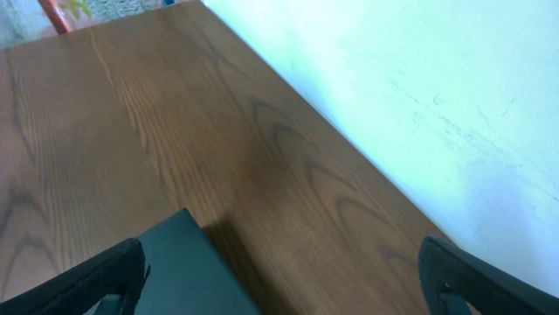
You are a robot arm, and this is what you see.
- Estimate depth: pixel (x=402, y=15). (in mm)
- Depth: 421mm.
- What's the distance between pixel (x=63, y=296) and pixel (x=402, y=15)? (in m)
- Roughly 0.491m.
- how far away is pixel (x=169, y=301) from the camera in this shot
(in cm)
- Close to 31.9cm.
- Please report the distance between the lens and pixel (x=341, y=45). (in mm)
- Maybe 533mm.
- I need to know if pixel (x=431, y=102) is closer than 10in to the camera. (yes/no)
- no
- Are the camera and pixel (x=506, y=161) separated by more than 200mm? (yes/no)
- yes
